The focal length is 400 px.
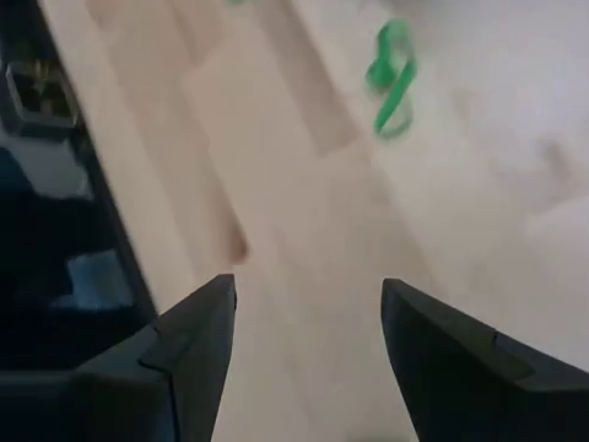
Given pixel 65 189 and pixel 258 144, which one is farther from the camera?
pixel 65 189

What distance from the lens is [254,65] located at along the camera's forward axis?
0.806ft

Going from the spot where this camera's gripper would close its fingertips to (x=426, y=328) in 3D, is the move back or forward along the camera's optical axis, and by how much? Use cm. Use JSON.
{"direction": "back", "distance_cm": 2.9}

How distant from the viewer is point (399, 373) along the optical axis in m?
0.09

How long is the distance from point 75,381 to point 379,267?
0.647ft

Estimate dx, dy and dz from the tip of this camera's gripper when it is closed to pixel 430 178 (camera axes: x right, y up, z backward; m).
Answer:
(0.064, 0.041, -0.098)

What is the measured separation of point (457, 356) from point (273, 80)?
0.676 ft

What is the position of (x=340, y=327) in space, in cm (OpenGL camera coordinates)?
(2.6, -6.1, -22.9)

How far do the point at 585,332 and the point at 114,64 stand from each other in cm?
33.2

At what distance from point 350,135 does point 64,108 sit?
0.714 ft

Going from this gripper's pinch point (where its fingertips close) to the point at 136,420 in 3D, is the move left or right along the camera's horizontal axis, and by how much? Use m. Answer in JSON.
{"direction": "left", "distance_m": 0.024}

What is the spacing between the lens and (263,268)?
0.814 ft

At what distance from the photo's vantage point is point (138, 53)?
282 millimetres

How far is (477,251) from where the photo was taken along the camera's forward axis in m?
0.20

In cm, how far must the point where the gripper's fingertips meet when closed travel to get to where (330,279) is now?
12.3

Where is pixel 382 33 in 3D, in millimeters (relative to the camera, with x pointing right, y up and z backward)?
(46, 100, -215)

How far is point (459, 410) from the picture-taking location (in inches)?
2.78

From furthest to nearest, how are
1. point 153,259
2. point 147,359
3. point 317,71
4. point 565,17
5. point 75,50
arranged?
1. point 75,50
2. point 153,259
3. point 317,71
4. point 565,17
5. point 147,359

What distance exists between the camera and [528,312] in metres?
0.19

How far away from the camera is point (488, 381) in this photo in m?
0.06

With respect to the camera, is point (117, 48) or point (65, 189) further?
point (65, 189)

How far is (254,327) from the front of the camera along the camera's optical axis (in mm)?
252

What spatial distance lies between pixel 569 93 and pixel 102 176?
296 mm

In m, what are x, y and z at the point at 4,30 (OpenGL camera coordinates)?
(-0.261, 0.172, -0.344)

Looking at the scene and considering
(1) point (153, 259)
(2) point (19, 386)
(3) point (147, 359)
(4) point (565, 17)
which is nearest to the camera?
(2) point (19, 386)

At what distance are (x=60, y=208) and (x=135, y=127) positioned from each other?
102 mm

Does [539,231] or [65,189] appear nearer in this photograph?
[539,231]
